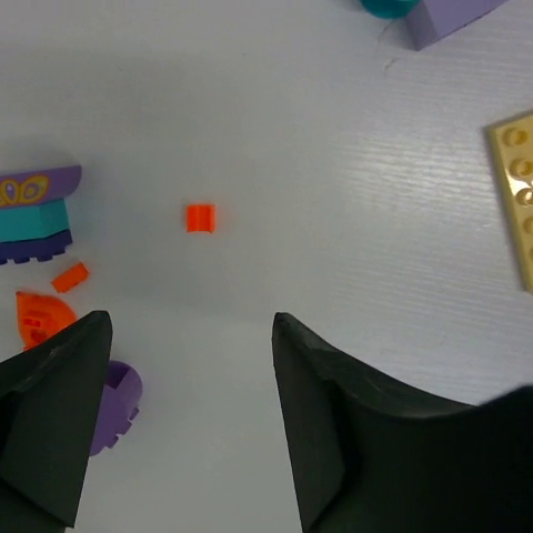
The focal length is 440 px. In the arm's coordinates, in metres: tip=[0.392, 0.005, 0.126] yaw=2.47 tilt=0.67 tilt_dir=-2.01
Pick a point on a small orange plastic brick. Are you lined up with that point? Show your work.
Small orange plastic brick: at (73, 277)
Spot straight below the gripper: (232, 252)
Offset right in the image ≈ -0.105 m
Offset up in the image ≈ -0.018 m
Image right, in the arm's axes = (cos(yaw), sin(yaw)) = (cos(2.47), sin(2.47)) = (-0.783, 0.622)
Image up, in the arm's axes = (-sin(yaw), cos(yaw)) = (-0.622, -0.783)
Move = offset right × image right + offset up × image up = -0.105 × (-0.783, 0.622) + (-0.018) × (-0.622, -0.783) = (0.093, -0.051) m
Goal = tip + move = (0.392, 0.005) + (0.093, -0.051) = (0.485, -0.046) m
Distance to move = √(0.093² + (-0.051)²) = 0.106 m
Lined up (within 0.02 m)? 0.106 ≥ 0.02, so no
